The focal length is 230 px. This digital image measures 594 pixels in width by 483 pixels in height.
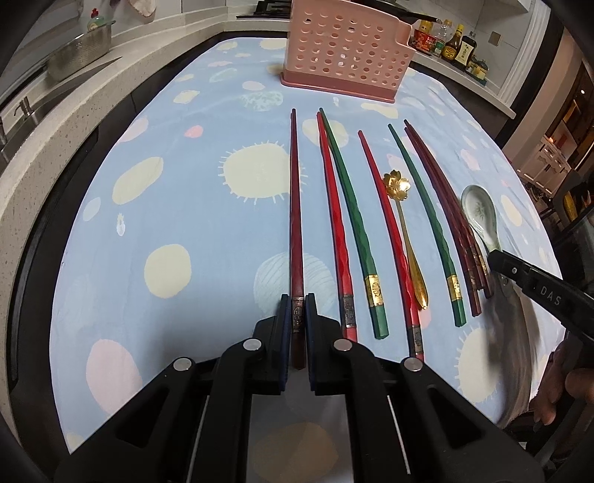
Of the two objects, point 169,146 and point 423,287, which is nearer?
point 423,287

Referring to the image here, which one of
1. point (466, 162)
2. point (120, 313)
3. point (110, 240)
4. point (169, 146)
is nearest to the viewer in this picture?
point (120, 313)

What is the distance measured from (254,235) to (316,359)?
0.299ft

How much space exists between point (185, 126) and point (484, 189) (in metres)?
0.31

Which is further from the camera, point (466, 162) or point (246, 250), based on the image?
point (466, 162)

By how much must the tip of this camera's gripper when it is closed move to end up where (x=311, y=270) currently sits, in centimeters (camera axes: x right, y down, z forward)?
(0.9, -1.7, 0.7)

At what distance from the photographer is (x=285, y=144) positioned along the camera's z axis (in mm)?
191

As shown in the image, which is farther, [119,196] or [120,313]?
[119,196]

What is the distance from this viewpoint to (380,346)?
11.9cm

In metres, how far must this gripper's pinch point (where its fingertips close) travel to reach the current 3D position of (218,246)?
0.06

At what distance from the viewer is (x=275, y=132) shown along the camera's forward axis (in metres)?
0.20

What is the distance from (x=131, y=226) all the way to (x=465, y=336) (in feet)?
0.84

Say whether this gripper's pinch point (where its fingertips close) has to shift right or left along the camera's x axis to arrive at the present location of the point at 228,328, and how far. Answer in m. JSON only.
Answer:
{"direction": "left", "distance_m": 0.037}

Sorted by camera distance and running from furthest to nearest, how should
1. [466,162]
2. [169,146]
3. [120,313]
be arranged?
[466,162]
[169,146]
[120,313]

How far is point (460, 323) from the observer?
0.13m

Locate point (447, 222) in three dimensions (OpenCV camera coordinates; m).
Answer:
(0.140, -0.017, 0.179)

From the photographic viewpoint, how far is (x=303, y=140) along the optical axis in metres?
0.20

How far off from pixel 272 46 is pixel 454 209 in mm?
498

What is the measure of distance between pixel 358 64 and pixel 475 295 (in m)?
0.31

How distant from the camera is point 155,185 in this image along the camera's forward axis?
151mm

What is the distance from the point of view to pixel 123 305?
0.11 meters

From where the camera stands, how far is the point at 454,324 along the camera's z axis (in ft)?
0.42

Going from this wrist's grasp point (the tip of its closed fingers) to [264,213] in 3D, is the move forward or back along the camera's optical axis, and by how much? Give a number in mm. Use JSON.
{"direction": "forward", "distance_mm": 22}

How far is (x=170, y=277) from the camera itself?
0.12 m

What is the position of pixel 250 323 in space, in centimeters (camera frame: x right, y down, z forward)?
(-2.5, 4.5, 11.7)

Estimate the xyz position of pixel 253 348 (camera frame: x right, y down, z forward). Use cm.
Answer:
(-1.5, 3.8, 7.3)

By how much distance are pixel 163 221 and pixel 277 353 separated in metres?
0.12
